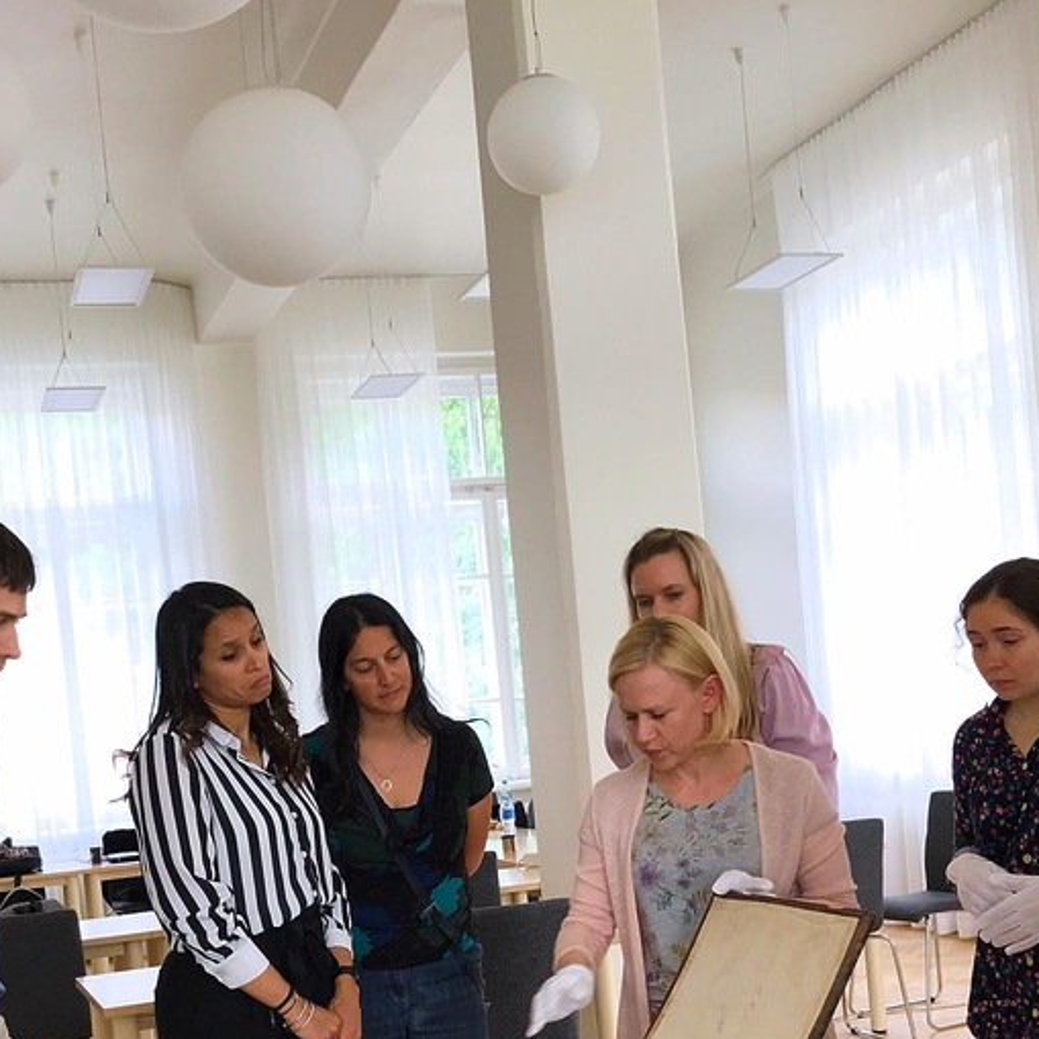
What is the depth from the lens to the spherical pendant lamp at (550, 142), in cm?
400.8
